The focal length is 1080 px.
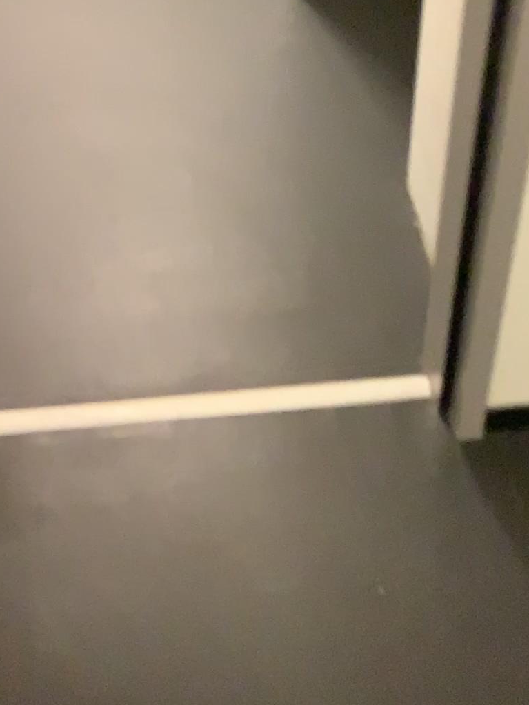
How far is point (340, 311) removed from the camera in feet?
5.35

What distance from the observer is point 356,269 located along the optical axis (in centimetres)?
169

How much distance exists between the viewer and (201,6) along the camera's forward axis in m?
2.32

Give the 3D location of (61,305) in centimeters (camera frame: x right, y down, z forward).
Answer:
(-30, -7, 165)

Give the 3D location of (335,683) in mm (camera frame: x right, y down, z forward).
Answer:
(79, 360, 1217)

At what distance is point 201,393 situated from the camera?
151cm

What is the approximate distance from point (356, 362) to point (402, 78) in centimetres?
80

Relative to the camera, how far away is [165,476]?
1.42m

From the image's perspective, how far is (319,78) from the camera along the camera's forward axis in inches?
82.8

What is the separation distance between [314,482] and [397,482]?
11 centimetres

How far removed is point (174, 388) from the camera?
1.53 metres

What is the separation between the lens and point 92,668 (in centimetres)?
124

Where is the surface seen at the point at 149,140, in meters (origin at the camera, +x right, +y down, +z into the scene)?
(-0.21, -0.38, 1.96)

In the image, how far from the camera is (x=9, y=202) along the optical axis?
183 centimetres
